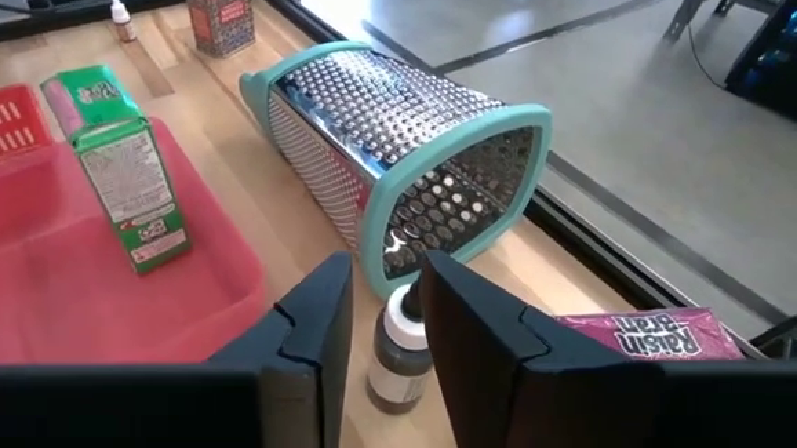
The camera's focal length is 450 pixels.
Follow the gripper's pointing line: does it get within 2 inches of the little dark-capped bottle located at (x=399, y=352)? no
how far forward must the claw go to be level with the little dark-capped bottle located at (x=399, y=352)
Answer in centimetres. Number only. 7.5
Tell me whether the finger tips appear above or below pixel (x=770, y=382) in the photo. above
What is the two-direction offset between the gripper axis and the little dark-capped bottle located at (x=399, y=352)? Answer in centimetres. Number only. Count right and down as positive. 1.1, 8.6
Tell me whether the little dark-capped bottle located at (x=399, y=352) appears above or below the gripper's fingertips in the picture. below
